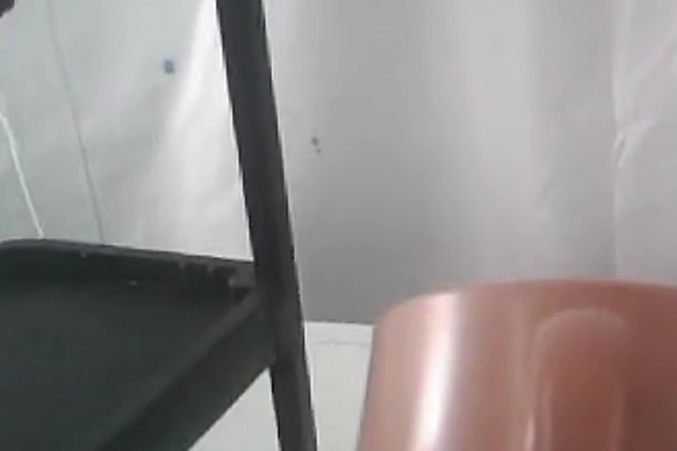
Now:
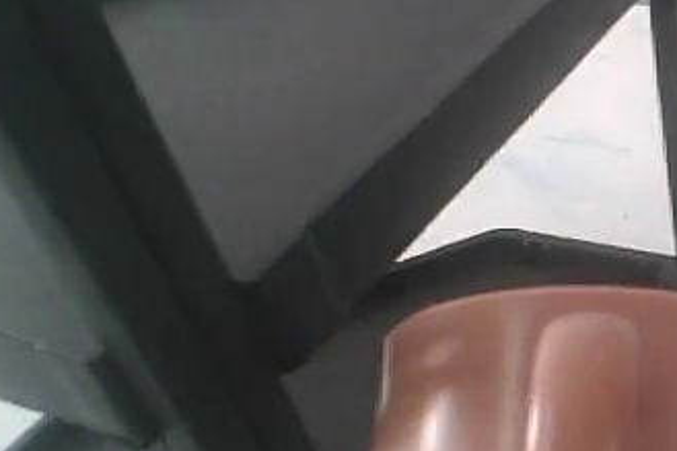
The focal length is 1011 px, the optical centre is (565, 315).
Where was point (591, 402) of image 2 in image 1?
moved
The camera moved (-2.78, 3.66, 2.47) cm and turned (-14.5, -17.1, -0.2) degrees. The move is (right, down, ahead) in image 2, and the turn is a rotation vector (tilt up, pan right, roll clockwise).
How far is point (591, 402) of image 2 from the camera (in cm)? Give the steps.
In image 1: it moved, so can't triangulate
Depth by eye ≈ 10.2 cm
